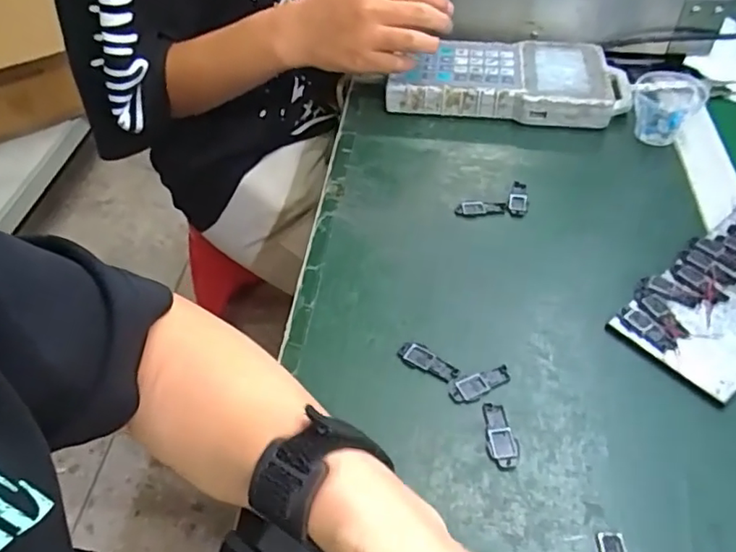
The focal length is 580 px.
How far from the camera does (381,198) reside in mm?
479

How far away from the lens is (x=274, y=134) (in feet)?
2.399

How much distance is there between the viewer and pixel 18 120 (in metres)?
1.329

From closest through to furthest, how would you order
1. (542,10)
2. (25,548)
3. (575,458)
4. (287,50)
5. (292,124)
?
(25,548) → (575,458) → (287,50) → (542,10) → (292,124)

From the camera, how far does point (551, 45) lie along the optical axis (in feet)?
1.878

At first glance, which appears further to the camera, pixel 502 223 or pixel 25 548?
pixel 502 223

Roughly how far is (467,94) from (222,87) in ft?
0.804

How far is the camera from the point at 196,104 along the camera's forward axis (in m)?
0.622

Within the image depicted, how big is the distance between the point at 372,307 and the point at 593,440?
0.532ft

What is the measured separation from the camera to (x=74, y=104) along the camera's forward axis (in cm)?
132.3

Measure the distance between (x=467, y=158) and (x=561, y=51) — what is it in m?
0.164

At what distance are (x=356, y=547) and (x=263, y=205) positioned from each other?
56.5cm

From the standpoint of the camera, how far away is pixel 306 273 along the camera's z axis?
0.424m

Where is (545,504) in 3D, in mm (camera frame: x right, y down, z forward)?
(96, 123, 310)

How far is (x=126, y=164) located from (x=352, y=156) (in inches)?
48.16

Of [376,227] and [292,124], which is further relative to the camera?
[292,124]

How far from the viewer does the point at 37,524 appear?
26.5 centimetres

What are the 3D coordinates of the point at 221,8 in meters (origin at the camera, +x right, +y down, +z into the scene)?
(-0.159, -0.293, 0.646)

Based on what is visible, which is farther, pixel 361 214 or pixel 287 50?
pixel 287 50

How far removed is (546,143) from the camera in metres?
0.521

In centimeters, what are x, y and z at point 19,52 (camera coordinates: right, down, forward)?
(-71.4, -45.9, 121.6)

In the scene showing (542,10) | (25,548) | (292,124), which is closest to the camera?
(25,548)

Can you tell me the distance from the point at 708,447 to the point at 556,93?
1.055 feet
